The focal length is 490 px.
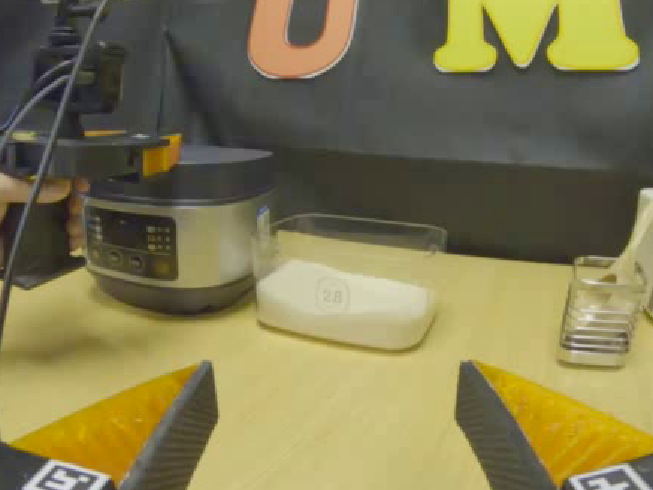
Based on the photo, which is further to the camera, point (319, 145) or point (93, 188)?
point (319, 145)

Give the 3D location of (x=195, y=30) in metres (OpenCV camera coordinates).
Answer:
(-0.348, -0.629, 1.142)

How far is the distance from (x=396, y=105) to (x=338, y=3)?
0.287 metres

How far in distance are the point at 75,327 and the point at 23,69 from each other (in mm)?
983

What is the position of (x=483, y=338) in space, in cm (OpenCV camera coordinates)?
(17.0, 11.8, 51.1)

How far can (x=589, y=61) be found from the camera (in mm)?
643

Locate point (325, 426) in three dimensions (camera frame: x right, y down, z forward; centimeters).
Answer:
(-0.1, 15.9, 35.6)

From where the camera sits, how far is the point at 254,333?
53.0cm

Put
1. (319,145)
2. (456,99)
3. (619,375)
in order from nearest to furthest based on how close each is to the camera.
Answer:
(619,375)
(456,99)
(319,145)

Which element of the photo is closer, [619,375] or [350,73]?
[619,375]

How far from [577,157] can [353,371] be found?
0.528 metres

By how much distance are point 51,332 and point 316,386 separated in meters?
0.306

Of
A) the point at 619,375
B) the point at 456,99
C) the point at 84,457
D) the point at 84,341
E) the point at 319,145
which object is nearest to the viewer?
the point at 84,457

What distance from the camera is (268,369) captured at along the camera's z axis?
448 mm

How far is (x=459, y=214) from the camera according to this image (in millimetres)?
834

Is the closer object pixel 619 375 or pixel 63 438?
pixel 63 438

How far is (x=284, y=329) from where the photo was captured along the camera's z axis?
53.5 cm

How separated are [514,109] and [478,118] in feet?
0.218

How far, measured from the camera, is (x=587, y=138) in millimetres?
676

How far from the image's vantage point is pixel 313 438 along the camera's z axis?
0.338 m

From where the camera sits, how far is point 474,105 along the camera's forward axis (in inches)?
30.70

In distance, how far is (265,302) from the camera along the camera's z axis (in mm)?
543

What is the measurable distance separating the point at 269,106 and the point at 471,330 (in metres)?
0.730
